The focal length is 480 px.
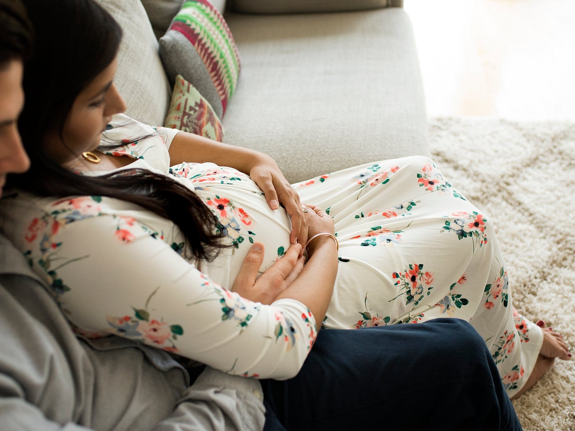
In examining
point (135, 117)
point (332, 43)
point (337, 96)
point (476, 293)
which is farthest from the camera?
point (332, 43)

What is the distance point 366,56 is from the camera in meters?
2.04

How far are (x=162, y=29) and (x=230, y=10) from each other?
74 centimetres

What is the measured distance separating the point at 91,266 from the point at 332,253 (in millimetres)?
533

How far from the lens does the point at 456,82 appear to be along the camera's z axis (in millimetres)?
2874

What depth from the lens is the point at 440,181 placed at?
4.32ft

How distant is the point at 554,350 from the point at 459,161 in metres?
0.99

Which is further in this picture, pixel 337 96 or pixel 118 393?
pixel 337 96

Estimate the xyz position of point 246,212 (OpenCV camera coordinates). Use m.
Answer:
(-0.09, -0.01, 1.03)

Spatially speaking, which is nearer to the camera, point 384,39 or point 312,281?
point 312,281

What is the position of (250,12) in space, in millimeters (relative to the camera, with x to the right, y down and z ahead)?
(-184, -1021, 2420)

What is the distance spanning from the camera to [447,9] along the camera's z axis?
146 inches

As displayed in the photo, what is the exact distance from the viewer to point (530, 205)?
1.93 meters

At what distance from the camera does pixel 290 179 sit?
1.54 m

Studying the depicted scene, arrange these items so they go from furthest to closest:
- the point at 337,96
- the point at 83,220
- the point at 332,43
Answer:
the point at 332,43 → the point at 337,96 → the point at 83,220

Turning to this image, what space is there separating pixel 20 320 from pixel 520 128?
7.61 ft

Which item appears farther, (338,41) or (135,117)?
(338,41)

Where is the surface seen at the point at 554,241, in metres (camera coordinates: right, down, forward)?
(0.98, 0.10, 1.78)

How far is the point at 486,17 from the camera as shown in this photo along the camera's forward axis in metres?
3.55

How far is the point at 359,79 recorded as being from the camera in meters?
1.91

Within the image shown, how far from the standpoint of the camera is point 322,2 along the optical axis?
7.64ft

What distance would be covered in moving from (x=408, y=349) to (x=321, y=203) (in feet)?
1.75

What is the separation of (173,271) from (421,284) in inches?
24.0
